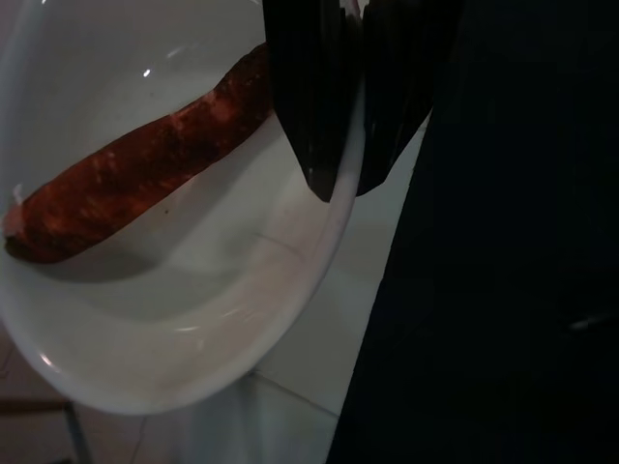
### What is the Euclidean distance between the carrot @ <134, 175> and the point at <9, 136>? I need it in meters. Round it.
0.06 meters

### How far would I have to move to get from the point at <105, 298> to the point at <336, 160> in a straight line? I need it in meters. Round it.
0.11 meters

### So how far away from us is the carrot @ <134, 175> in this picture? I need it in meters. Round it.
0.13 meters

